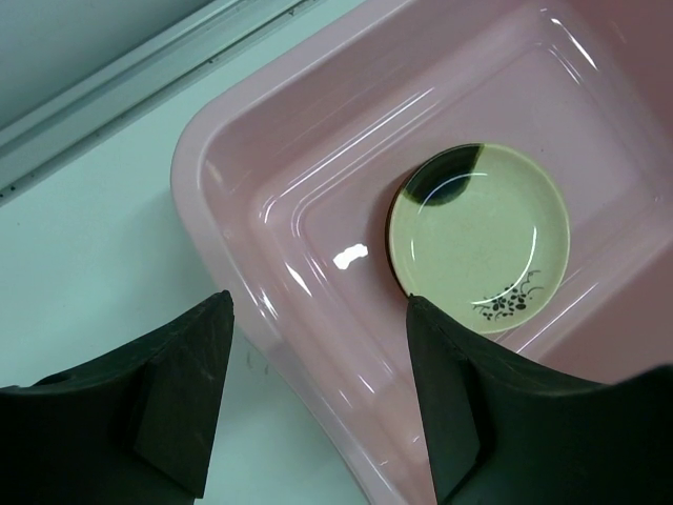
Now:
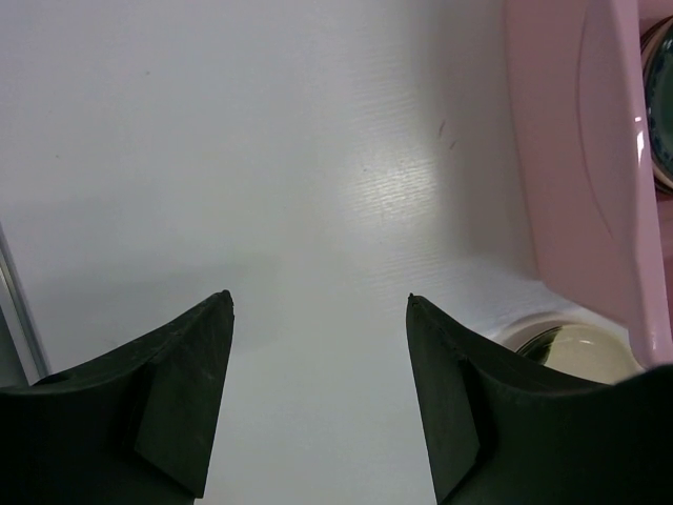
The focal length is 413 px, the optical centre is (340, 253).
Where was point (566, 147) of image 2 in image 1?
hidden
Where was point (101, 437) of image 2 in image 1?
on the gripper
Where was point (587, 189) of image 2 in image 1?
hidden
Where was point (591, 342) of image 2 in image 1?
hidden
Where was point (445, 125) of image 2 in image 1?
[249, 358]
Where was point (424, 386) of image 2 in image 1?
on the gripper
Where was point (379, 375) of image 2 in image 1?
out of view
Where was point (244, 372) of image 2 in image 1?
out of view
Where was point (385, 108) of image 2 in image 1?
hidden
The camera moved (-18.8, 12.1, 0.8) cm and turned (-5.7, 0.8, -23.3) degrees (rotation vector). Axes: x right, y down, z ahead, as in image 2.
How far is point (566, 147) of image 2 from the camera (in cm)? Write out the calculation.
In image 1: hidden, so can't triangulate
Estimated depth ≈ 26.5 cm
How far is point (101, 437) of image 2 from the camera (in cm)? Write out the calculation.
In image 1: it moves with the camera, so can't triangulate
Estimated depth ≈ 6.5 cm
